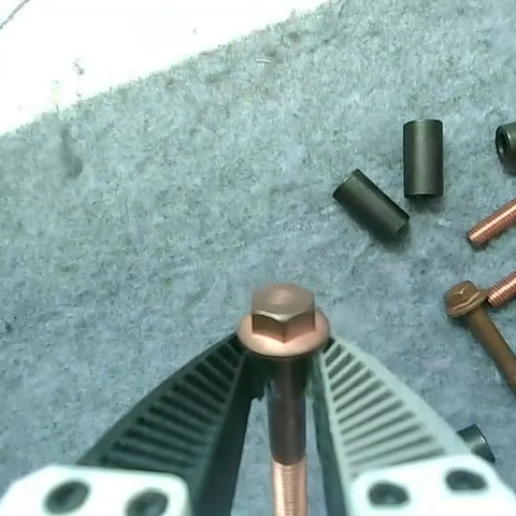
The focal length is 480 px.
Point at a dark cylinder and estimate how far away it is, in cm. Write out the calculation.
Location: (424, 182)
Endpoints: (423, 119), (423, 196)
Span in the image = 196 − 119 = 77 px
Real span ≈ 3.4 cm
Distance from the camera = focal length × real span ÷ span in the image = 480 × 3.4 ÷ 77 = 21.2 cm
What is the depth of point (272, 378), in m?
0.112
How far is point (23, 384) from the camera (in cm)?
26.2
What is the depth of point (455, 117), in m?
0.228
